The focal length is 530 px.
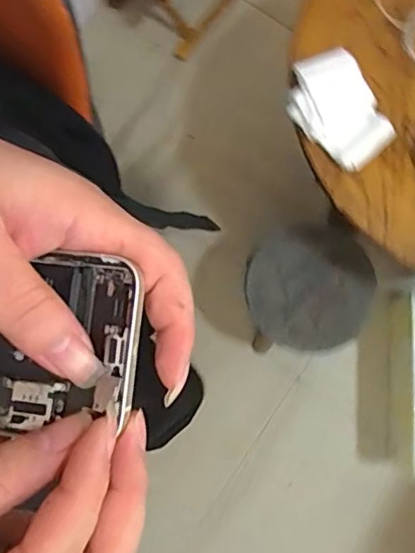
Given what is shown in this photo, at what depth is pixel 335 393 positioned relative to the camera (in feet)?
4.336

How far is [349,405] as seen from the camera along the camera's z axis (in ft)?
4.302

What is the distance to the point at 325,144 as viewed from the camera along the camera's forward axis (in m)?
0.861

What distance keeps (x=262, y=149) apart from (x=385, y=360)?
2.103ft

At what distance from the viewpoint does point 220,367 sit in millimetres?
1433

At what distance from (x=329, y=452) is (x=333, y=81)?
35.31 inches

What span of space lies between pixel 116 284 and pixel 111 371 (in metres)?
0.033

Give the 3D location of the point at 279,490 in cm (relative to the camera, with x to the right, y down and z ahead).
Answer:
(18.9, 55.1, 136.9)

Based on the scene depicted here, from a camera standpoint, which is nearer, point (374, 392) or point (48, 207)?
point (48, 207)

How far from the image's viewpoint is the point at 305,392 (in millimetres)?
1354

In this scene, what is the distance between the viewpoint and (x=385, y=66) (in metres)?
0.885

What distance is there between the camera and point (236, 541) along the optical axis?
1378 mm

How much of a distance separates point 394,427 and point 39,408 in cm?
122.2

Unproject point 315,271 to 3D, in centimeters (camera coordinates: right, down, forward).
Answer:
(22.5, -1.0, 107.6)

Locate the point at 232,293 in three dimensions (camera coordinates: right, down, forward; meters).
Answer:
(0.069, 0.044, 1.378)

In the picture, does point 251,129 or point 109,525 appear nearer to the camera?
point 109,525

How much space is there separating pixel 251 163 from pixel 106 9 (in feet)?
2.001

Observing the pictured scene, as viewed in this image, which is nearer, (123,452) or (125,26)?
(123,452)

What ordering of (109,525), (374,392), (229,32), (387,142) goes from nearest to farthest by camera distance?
(109,525) < (387,142) < (374,392) < (229,32)

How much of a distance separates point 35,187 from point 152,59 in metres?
1.434

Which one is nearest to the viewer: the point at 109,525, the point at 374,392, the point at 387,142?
the point at 109,525

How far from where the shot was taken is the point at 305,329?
3.501 feet

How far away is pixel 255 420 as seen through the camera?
1404 mm
